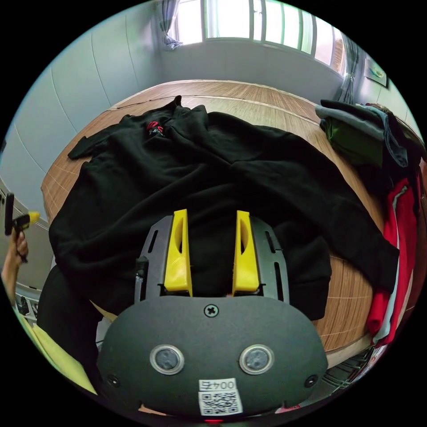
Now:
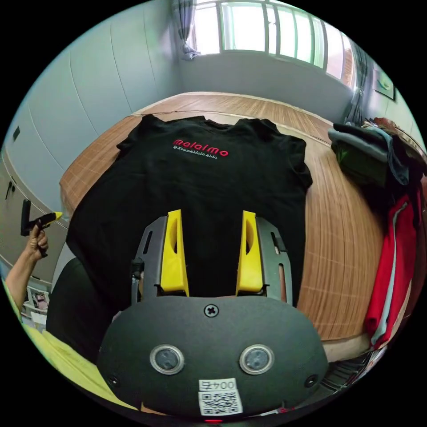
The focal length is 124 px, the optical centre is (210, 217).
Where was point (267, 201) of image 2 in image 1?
[222, 186]
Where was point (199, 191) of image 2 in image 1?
[138, 182]
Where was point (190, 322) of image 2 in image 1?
on the gripper
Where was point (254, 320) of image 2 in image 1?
on the gripper
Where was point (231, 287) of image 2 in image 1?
hidden
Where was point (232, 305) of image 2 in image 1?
on the gripper
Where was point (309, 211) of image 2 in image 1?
hidden
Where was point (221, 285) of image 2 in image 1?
hidden
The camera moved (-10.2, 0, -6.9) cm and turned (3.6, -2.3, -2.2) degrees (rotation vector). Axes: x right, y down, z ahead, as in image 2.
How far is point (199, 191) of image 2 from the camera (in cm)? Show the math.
Same point in image 1: (138, 182)
Lens distortion: too large to triangulate
Depth by eye ≈ 28.8 cm
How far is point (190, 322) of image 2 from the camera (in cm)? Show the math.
Same point in image 1: it moves with the camera, so can't triangulate
Depth by eye ≈ 4.0 cm
